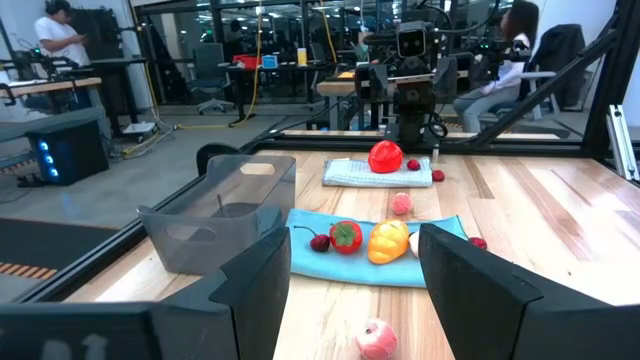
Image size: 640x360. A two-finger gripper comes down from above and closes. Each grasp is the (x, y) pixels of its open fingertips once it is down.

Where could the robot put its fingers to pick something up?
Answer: [[385, 206], [418, 209]]

